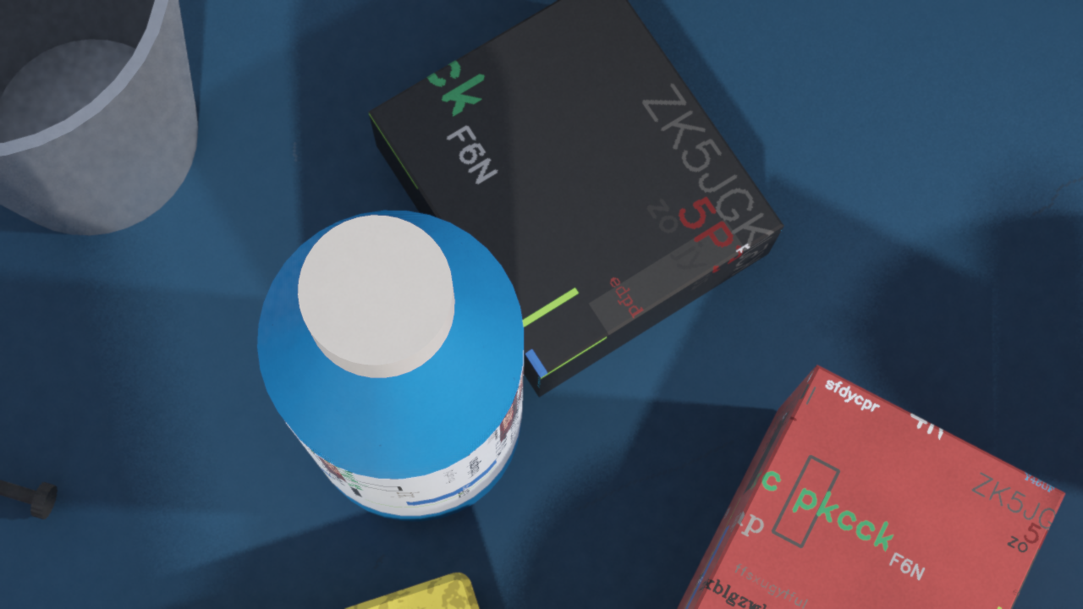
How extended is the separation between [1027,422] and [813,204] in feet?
0.279

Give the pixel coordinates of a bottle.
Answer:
(397, 361)

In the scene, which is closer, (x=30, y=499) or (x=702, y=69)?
(x=30, y=499)

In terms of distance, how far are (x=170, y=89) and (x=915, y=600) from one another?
0.217 m

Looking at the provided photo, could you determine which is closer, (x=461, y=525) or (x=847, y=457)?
(x=847, y=457)

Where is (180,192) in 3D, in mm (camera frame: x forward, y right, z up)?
(489, -103, 32)

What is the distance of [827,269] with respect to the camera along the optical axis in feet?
1.598

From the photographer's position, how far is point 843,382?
1.362 ft

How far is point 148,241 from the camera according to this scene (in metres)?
0.486

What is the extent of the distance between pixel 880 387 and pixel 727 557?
0.320ft

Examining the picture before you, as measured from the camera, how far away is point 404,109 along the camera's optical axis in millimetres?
464

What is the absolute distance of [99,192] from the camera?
438 millimetres

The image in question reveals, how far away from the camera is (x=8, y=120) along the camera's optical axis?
48.9 cm

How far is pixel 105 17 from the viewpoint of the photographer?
482 mm

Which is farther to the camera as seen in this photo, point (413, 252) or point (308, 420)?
point (308, 420)

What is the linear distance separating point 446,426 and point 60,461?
155mm

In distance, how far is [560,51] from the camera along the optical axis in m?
0.469

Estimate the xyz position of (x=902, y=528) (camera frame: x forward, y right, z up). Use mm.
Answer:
(407, 85, -53)
